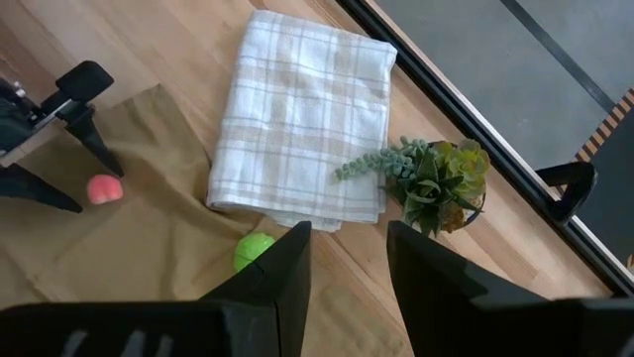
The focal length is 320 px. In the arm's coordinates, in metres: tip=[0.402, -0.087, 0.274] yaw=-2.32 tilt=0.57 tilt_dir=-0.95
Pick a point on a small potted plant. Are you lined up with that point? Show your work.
Small potted plant: pixel (434, 172)
Where the gripper would land: (301, 239)
Offset right in the image ≈ 0.129 m
Offset up in the image ≈ 0.068 m
Image right, in the arm's axes = (cos(yaw), sin(yaw)) = (cos(-2.32), sin(-2.32)) = (-0.681, -0.732)
Image up, in the arm's axes = (-sin(yaw), cos(yaw)) = (0.732, -0.681)
Move = offset right · image right + offset up · image up = 0.129 · (-0.681, -0.732) + 0.068 · (0.732, -0.681) = (-0.038, -0.141) m
Goal = tip + move = (0.402, -0.087) + (-0.038, -0.141) = (0.364, -0.228) m
Length of the move = √((-0.038)² + (-0.141)²) = 0.146 m
Lined up (within 0.02 m)? 0.146 ≥ 0.02, so no
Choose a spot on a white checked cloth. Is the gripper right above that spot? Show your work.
White checked cloth: pixel (304, 122)
Where the gripper would land: (301, 239)
Offset right in the image ≈ -0.001 m
Offset up in the image ≈ 0.139 m
Image right, in the arm's axes = (cos(yaw), sin(yaw)) = (cos(-2.32), sin(-2.32)) = (-0.681, -0.732)
Image up, in the arm's axes = (-sin(yaw), cos(yaw)) = (0.732, -0.681)
Move = offset right · image right + offset up · image up = -0.001 · (-0.681, -0.732) + 0.139 · (0.732, -0.681) = (0.102, -0.094) m
Goal = tip + move = (0.402, -0.087) + (0.102, -0.094) = (0.504, -0.181) m
Length of the move = √(0.102² + (-0.094)²) = 0.139 m
Lined up (within 0.02 m)? 0.139 ≥ 0.02, so no
